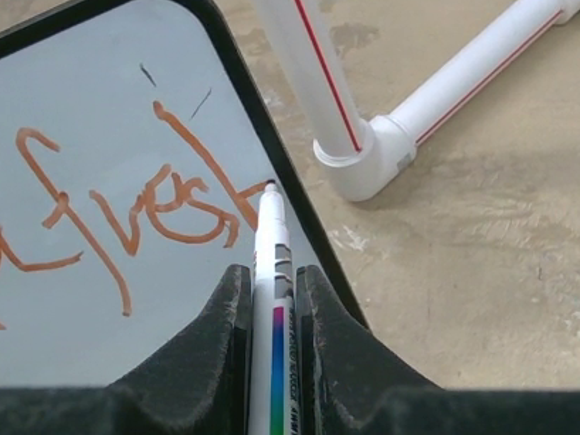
Depth estimate for the spot at [494, 67], please. Answer: Approximately 356mm
What's the camera's distance to the spot at [255, 190]? Answer: Approximately 202mm
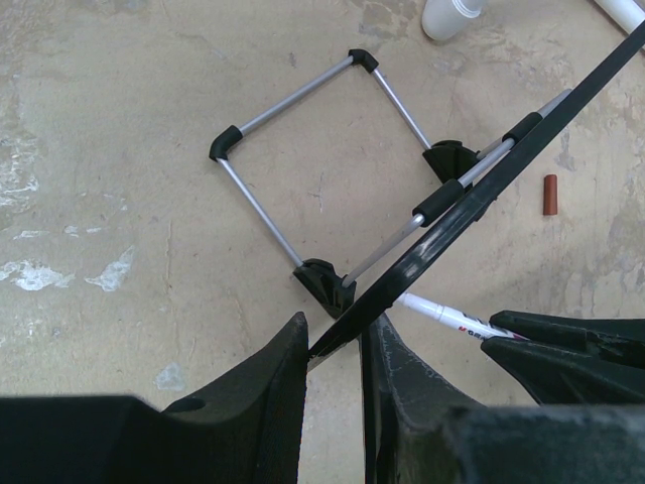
Depth estimate for the spot at [255, 112], please. Answer: Approximately 307mm
What's the camera's distance to the spot at [442, 293]? Answer: Approximately 350mm
